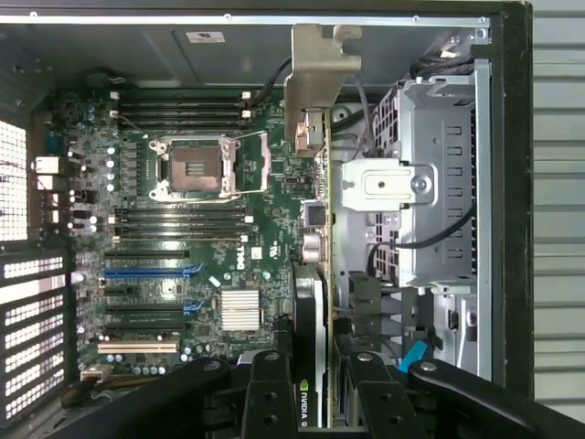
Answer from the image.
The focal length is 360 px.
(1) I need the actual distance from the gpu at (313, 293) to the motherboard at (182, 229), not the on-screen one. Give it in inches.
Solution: 11.6 in
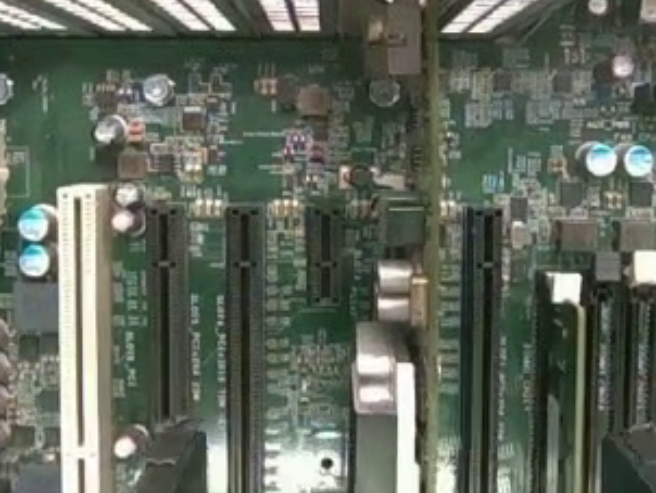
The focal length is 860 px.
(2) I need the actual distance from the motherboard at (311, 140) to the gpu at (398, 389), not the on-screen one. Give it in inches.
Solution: 3.3 in
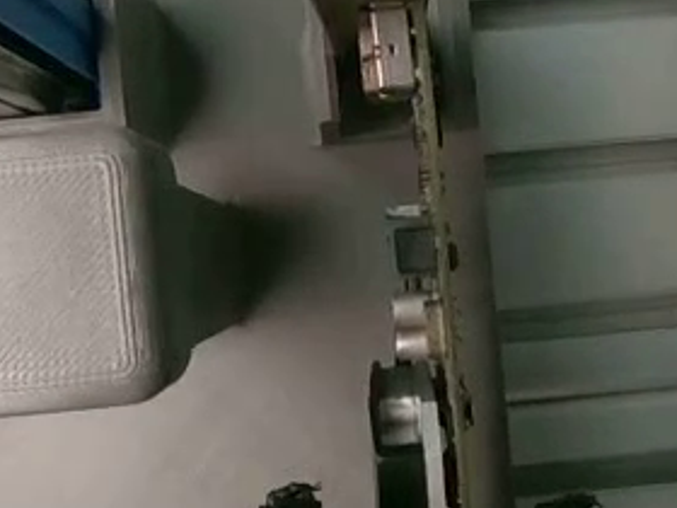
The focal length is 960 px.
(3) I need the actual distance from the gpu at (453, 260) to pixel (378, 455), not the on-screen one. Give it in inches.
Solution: 1.4 in
